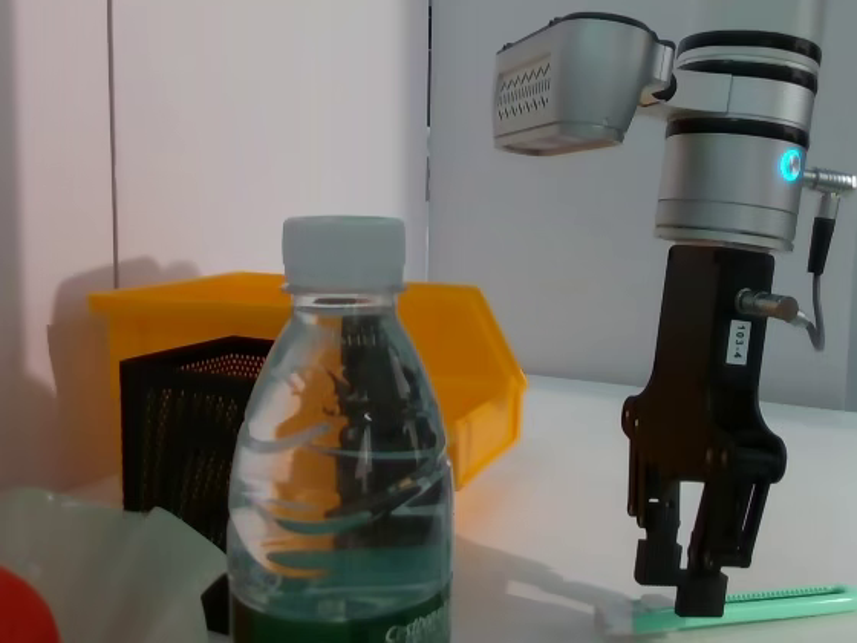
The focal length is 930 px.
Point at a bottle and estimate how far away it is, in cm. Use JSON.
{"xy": [342, 475], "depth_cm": 22.1}
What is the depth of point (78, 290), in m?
0.57
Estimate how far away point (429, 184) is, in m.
0.96
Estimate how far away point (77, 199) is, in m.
0.56
